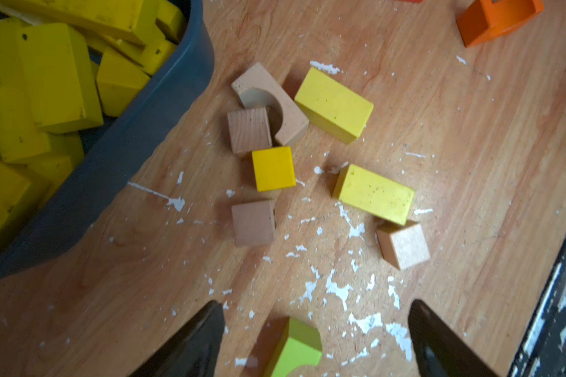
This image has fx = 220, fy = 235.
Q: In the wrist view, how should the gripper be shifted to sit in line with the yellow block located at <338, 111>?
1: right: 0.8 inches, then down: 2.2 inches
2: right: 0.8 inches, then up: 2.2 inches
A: 2: right: 0.8 inches, then up: 2.2 inches
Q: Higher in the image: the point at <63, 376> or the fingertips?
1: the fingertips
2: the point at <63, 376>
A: 1: the fingertips
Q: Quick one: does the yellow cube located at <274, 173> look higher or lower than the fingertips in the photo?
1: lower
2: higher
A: 2: higher
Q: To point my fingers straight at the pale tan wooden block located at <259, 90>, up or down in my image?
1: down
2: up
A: 2: up
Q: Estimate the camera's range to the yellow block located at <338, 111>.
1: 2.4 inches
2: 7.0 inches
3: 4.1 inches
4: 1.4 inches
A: 2: 7.0 inches
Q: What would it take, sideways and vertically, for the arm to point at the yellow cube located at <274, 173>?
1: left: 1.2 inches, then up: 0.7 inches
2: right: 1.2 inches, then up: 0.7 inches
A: 1: left: 1.2 inches, then up: 0.7 inches
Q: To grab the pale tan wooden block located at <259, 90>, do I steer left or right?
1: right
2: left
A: 2: left
